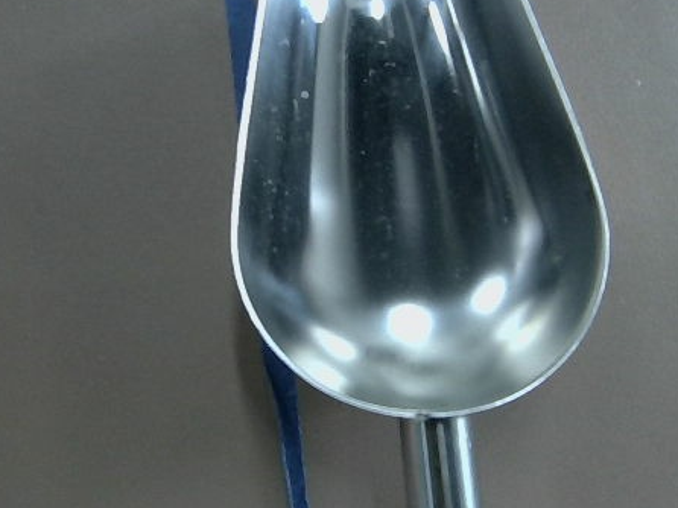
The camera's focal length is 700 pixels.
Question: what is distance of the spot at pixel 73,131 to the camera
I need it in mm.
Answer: approx. 227 mm

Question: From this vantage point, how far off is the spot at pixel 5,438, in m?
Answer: approx. 0.223 m

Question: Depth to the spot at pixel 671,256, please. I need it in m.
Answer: approx. 0.233 m

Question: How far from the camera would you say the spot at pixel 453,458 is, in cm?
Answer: approx. 22.5 cm

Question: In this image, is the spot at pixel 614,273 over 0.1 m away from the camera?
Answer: yes

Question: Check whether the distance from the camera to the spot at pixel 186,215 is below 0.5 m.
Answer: yes

